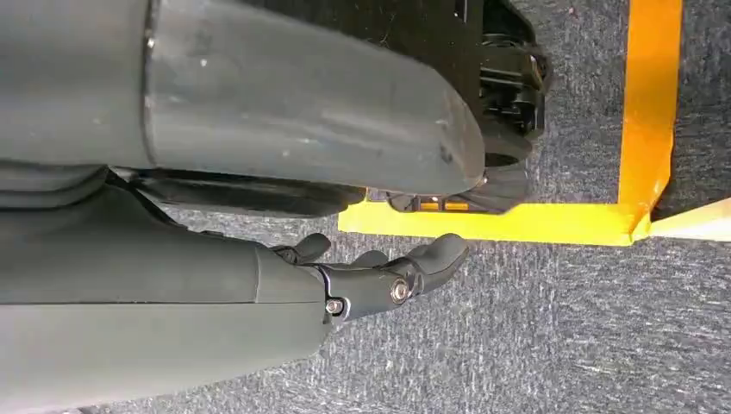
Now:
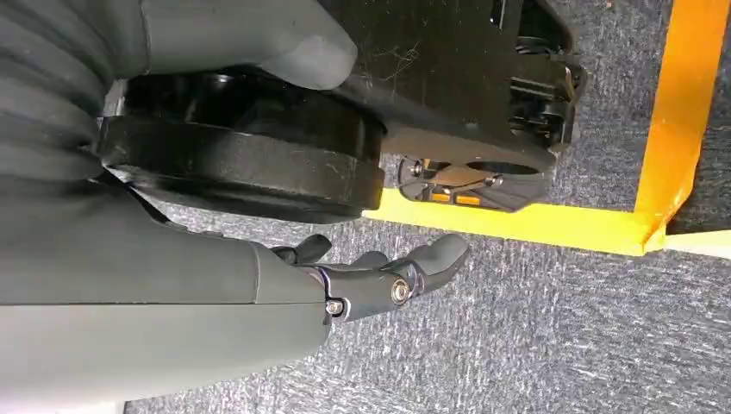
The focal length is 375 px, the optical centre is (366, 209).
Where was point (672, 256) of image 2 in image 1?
[660, 243]
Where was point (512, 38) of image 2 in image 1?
[477, 33]
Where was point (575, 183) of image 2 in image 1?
[558, 180]
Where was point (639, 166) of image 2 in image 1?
[617, 159]
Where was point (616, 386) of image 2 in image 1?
[622, 379]
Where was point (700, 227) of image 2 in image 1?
[682, 211]
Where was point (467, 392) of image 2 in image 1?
[474, 400]
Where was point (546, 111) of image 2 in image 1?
[517, 99]
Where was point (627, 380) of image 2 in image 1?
[632, 372]
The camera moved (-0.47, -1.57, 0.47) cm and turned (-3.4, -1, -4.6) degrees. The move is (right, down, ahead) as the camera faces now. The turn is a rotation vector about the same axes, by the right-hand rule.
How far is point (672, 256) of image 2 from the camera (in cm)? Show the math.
In image 1: (660, 243)
Lens distortion: small
With the camera's turn undone = (660, 243) rotated by (3.4, 1, 4.6) degrees = (666, 245)
Shift in y = 245 - 256 = -11 px
Pixels from centre = 245 - 209 = 36 px
Depth = (focal length × move down - pixels from centre × move ahead) / shift = (375 × (-1.57) - 36 × 0.47) / (-11) = (-588.75 - 16.92) / (-11) = -605.67 / (-11) = 55.1 cm
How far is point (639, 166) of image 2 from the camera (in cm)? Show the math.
In image 1: (617, 159)
Lens distortion: small
With the camera's turn undone = (617, 159) rotated by (3.4, 1, 4.6) degrees = (633, 156)
Shift in y = 156 - 166 = -10 px
Pixels from centre = 156 - 209 = -53 px
Depth = (focal length × move down - pixels from centre × move ahead) / shift = (375 × (-1.57) - (-53) × 0.47) / (-10) = (-588.75 - (-24.91)) / (-10) = -563.84 / (-10) = 56.4 cm
